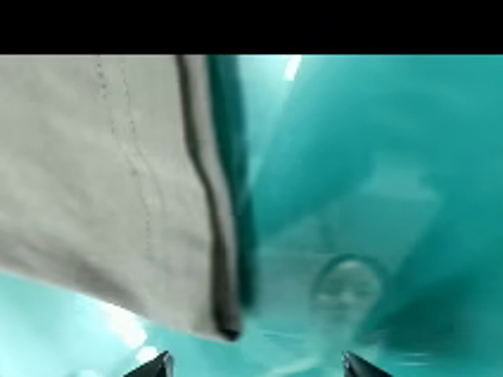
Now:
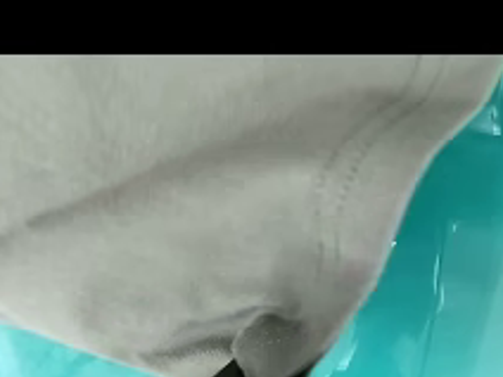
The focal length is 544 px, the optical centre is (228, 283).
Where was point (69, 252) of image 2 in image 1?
out of view
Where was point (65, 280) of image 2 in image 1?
out of view
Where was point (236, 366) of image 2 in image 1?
on the gripper
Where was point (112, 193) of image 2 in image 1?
out of view
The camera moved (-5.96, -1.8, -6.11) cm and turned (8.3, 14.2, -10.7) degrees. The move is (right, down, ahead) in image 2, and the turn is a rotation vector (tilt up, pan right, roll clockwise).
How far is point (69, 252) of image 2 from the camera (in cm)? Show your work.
Match in image 1: out of view, so can't triangulate
Estimated depth: about 21.1 cm
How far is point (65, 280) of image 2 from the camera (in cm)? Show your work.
Match in image 1: out of view, so can't triangulate
Estimated depth: about 21.7 cm
